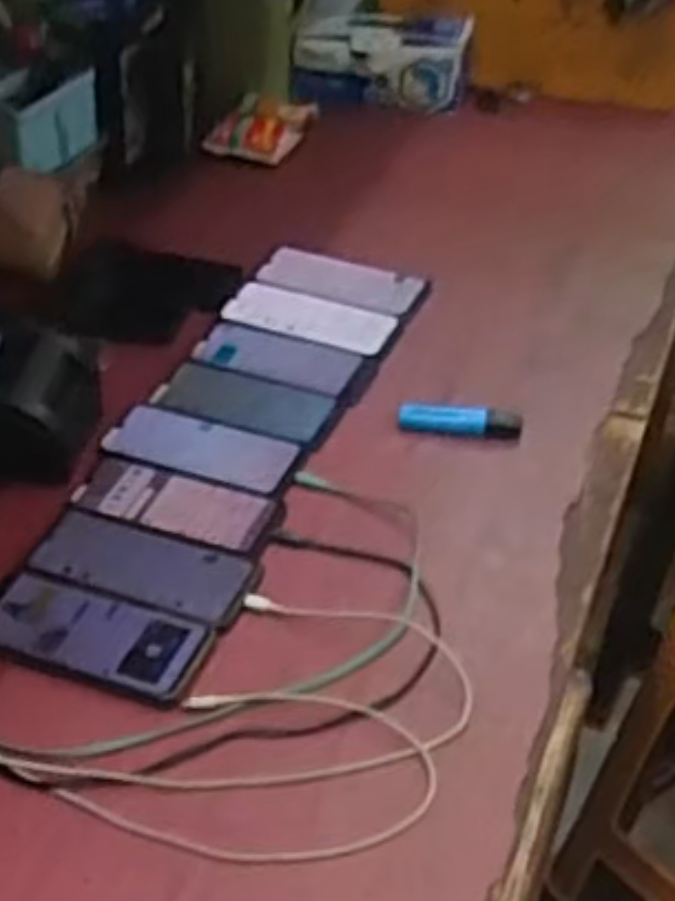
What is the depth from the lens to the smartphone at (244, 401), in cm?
112.9
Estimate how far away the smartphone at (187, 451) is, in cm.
105.6
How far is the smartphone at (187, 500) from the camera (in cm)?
100.9
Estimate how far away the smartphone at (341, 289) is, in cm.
125.1
